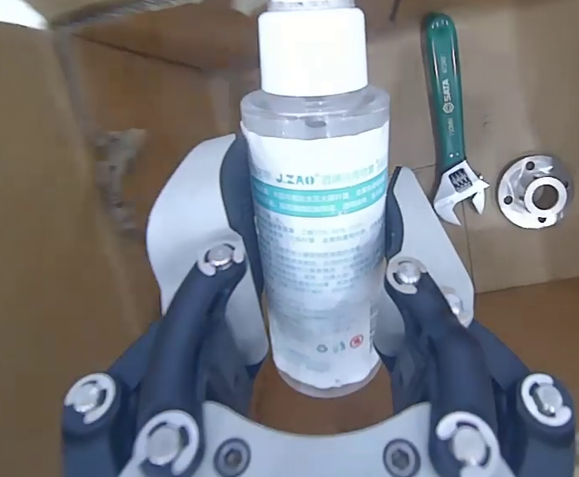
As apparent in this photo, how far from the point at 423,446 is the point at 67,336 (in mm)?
163

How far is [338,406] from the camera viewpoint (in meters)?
0.249

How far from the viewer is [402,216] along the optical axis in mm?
109

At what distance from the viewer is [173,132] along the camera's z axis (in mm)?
252

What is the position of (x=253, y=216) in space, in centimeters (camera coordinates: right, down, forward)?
(-1.1, -0.7, 12.0)

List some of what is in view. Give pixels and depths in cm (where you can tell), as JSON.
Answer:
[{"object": "green-handled wrench", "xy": [449, 110], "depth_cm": 26.6}, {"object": "clear spray bottle", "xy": [313, 134]}, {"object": "round metal flange", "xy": [535, 192], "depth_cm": 27.5}]

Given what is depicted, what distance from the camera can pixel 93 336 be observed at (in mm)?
192

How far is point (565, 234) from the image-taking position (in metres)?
0.288

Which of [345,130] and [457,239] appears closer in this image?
[345,130]

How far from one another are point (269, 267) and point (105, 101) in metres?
0.136

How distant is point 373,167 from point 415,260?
2.7cm

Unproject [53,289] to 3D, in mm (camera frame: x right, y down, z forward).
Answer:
(-98, 21, 174)

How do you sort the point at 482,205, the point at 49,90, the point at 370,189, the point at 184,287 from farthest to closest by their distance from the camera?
the point at 482,205, the point at 49,90, the point at 370,189, the point at 184,287

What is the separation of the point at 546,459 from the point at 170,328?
0.068 m

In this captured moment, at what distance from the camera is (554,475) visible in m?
0.063

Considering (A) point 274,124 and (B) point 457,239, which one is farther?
(B) point 457,239

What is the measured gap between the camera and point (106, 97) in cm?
19.8

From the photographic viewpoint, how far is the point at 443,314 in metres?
0.086
